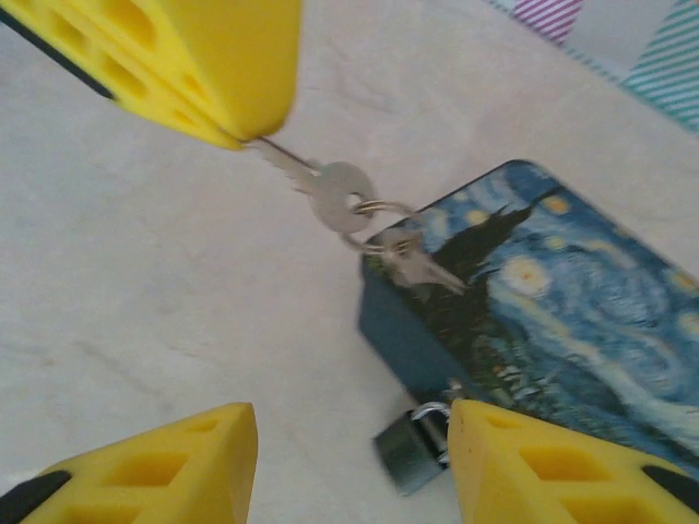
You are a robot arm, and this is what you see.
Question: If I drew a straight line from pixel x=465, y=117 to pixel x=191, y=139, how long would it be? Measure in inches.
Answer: 9.7 inches

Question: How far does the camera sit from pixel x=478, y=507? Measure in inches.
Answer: 2.9 inches

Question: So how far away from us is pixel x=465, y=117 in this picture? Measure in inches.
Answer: 15.6 inches

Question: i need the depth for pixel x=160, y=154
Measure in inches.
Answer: 13.8 inches

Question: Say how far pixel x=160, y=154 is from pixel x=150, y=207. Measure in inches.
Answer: 2.3 inches

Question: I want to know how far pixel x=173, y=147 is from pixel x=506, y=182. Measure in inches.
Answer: 10.5 inches

